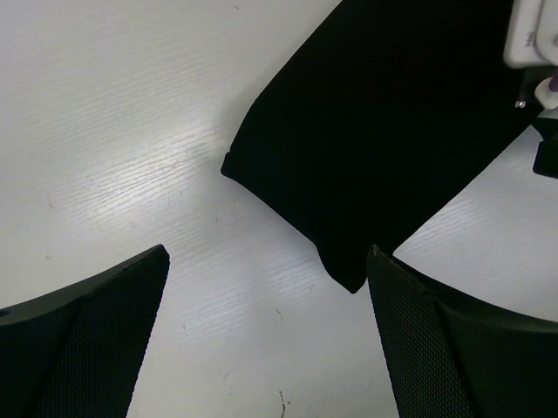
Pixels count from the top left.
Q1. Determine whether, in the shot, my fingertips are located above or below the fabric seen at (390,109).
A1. Below

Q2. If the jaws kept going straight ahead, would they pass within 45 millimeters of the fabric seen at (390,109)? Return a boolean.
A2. False

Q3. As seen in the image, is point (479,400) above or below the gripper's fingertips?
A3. Below

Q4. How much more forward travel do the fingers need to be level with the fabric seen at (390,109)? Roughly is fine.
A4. About 156 millimeters

